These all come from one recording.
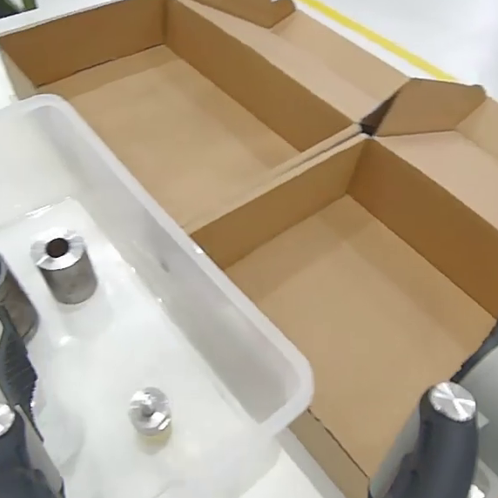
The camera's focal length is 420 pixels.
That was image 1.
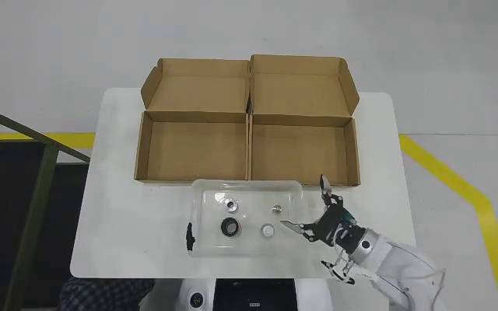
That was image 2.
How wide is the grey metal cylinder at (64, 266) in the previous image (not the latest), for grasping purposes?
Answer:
36 mm
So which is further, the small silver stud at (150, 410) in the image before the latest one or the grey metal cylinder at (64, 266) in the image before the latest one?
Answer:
the grey metal cylinder
